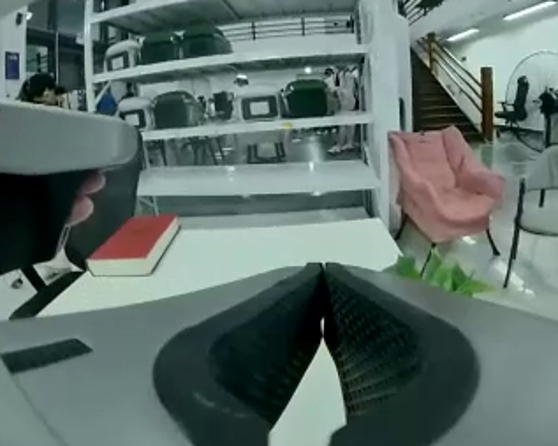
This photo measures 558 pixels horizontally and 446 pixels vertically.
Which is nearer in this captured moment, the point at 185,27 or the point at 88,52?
the point at 88,52

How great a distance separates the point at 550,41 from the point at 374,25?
13.910ft

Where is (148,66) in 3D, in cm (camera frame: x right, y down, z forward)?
(-89.0, -94.5, 146.7)

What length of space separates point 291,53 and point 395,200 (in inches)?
54.86

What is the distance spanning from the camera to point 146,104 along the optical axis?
1762mm

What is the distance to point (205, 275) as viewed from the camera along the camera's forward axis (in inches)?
26.06

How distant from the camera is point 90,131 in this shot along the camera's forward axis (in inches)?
5.11

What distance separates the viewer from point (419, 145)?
1825 millimetres

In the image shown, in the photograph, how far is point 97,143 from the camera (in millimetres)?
135

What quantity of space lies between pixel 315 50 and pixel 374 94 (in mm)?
662

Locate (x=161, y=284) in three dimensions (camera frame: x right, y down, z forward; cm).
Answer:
(-27.3, 15.2, 63.8)

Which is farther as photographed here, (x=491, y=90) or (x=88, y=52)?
(x=491, y=90)

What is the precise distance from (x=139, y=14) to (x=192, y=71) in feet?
1.837

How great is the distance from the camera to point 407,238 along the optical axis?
82.66 inches

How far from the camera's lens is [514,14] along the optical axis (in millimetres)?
2616

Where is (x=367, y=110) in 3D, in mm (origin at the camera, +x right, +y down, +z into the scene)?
(705, -882, 1919)

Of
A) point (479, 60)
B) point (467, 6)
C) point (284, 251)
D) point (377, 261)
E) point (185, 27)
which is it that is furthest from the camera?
point (479, 60)

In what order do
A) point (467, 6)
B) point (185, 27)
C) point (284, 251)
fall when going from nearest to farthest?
point (284, 251) → point (185, 27) → point (467, 6)

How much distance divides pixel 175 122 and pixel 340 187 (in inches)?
48.22

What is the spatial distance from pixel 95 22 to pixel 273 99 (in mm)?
1415

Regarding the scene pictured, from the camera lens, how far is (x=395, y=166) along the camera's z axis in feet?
5.875

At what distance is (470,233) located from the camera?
148.6cm

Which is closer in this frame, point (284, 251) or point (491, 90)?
point (284, 251)
